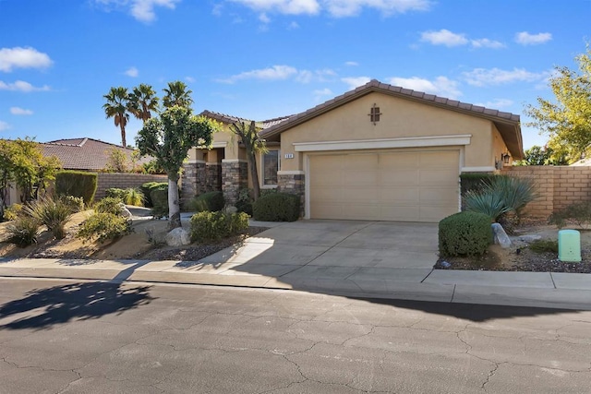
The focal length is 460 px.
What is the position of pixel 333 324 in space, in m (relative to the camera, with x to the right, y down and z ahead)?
(0.49, 1.64, 5.91)

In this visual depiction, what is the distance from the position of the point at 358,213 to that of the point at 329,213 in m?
1.12

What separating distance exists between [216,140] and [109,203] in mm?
6253

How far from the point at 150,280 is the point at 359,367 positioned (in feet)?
19.6

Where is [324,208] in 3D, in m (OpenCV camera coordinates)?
(1.05, 0.40, 16.55)

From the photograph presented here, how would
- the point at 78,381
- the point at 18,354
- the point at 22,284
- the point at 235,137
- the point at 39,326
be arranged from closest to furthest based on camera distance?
the point at 78,381 < the point at 18,354 < the point at 39,326 < the point at 22,284 < the point at 235,137

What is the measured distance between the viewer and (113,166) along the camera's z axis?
29000 mm

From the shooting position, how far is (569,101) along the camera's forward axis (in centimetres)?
1521

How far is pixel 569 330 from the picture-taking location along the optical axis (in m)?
5.33

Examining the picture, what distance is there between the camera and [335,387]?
161 inches

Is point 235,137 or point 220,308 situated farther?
point 235,137

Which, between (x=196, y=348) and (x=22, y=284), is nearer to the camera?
(x=196, y=348)

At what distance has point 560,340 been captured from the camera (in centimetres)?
500

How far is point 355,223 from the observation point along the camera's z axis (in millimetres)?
14906

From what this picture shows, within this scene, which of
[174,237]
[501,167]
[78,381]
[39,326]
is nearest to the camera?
[78,381]

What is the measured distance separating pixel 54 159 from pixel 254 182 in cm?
847

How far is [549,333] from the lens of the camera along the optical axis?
526 centimetres

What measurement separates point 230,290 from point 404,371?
14.4ft

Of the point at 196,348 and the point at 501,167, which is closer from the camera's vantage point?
the point at 196,348

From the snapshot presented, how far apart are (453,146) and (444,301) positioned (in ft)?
27.8

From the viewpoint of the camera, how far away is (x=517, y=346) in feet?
16.1

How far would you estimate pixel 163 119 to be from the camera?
489 inches

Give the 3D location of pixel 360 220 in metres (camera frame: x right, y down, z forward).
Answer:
(2.21, 0.81, 15.60)
